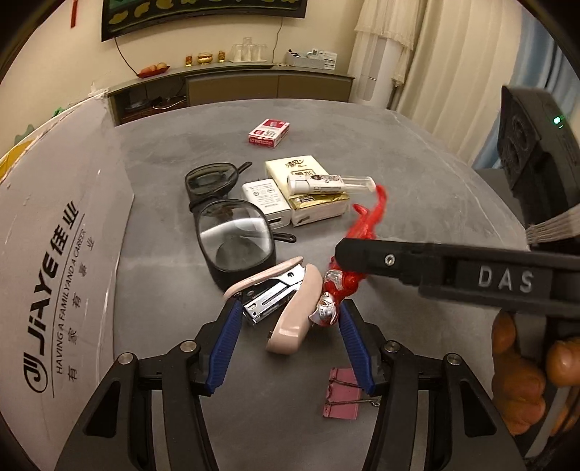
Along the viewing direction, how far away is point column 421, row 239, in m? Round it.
0.19
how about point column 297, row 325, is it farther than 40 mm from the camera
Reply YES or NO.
YES.
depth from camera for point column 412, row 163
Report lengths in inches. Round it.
12
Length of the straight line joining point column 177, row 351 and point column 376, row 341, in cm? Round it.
8
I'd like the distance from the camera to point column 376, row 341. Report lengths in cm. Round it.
8
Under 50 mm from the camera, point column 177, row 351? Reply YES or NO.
NO.
